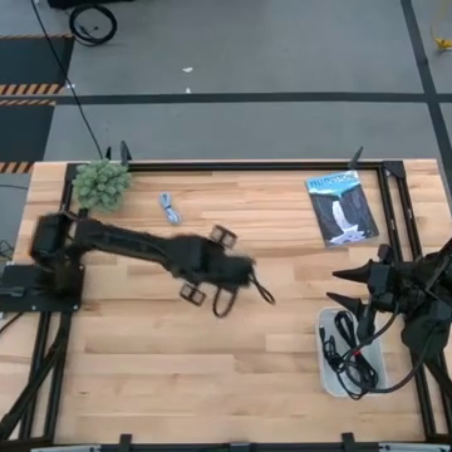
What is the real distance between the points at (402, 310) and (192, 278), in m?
0.368
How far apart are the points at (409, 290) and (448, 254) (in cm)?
25.6
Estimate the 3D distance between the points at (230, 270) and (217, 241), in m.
0.132
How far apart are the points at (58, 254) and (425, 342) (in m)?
0.596
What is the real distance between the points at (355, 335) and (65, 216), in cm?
54.3
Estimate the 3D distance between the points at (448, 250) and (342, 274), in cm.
27.6
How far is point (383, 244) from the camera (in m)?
0.732
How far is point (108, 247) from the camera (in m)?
0.675
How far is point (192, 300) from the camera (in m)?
0.888
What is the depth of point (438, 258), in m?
0.878
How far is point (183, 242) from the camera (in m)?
0.716
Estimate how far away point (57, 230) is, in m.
0.697
